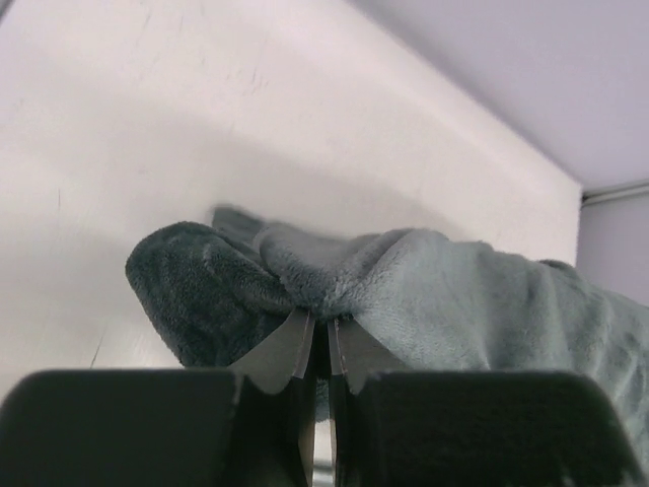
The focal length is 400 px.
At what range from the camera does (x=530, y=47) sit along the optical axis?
2.233ft

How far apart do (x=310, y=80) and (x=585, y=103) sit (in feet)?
1.87

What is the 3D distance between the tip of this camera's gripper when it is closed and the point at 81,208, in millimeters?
381

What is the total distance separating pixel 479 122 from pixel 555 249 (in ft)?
1.08

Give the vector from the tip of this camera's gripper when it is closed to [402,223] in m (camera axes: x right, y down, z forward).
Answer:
(0.130, -0.061, 0.483)

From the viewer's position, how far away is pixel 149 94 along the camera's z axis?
474 millimetres

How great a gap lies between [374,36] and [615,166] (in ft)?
2.23

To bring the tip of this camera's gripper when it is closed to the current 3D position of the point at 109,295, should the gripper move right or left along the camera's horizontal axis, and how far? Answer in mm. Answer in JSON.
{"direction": "left", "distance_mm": 232}

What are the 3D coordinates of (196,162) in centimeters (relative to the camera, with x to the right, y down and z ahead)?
(-15.5, -10.9, 48.8)

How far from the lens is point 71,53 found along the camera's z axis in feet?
1.46

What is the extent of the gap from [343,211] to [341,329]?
0.49 m

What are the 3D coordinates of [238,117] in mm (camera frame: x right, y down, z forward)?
(-109, -176, 520)

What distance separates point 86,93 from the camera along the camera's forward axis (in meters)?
0.44

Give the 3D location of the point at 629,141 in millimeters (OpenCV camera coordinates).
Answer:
(660, -234, 827)

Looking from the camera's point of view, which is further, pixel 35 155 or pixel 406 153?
pixel 406 153

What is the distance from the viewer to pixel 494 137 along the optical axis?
781 mm

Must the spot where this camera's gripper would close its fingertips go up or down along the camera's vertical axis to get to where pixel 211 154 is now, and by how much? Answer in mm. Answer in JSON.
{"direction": "up", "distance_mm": 138}

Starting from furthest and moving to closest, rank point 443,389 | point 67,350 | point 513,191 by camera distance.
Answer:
point 513,191, point 67,350, point 443,389

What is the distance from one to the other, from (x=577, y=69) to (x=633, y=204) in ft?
1.46

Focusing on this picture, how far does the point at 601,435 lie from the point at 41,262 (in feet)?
1.59

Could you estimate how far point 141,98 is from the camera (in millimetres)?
469

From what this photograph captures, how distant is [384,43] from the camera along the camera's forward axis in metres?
0.66

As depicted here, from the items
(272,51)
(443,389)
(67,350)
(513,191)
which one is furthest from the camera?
(513,191)

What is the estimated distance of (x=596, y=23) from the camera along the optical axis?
61.2cm

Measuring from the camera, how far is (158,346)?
0.45 meters

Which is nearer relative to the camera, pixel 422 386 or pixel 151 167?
pixel 422 386
